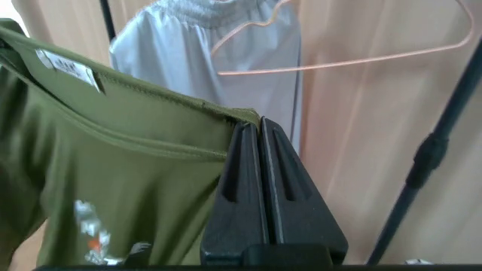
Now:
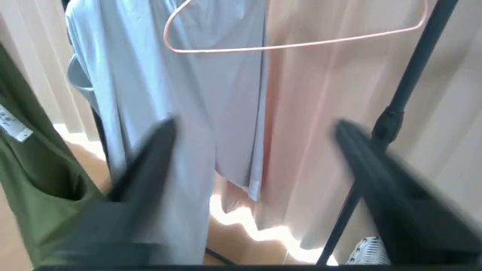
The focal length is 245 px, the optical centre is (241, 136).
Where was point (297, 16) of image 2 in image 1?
[329, 33]
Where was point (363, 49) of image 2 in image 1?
[398, 65]
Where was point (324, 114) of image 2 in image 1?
[357, 128]
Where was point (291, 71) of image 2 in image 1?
[323, 87]
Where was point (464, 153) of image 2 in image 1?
out of view
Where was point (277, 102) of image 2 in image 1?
[308, 116]
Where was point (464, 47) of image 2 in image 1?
out of view
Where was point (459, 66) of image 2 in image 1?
out of view
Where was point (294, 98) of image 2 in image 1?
[325, 113]
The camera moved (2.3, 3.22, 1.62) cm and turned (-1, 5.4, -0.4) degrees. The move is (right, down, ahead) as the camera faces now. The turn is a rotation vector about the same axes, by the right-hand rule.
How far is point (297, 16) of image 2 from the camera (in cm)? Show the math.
Match in image 1: (329, 33)
Lens distortion: small
Without the rotation = (329, 33) rotated by (1, -5.4, 0.4) degrees = (305, 32)
Shift in y = 32 - 16 = 16 px
Pixels from centre = 32 - 136 = -104 px
Depth = (focal length × move down - pixels from centre × move ahead) / shift = (245 × 3.22 - (-104) × 1.62) / 16 = (788.9 - (-168.48)) / 16 = 957.38 / 16 = 59.8 cm
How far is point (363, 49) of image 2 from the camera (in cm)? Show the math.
Match in image 1: (398, 65)
Lens distortion: small
Without the rotation = (398, 65) rotated by (1, -5.4, 0.4) degrees = (368, 65)
Shift in y = 65 - 49 = 16 px
Pixels from centre = 65 - 136 = -71 px
Depth = (focal length × move down - pixels from centre × move ahead) / shift = (245 × 3.22 - (-71) × 1.62) / 16 = (788.9 - (-115.02)) / 16 = 903.92 / 16 = 56.5 cm
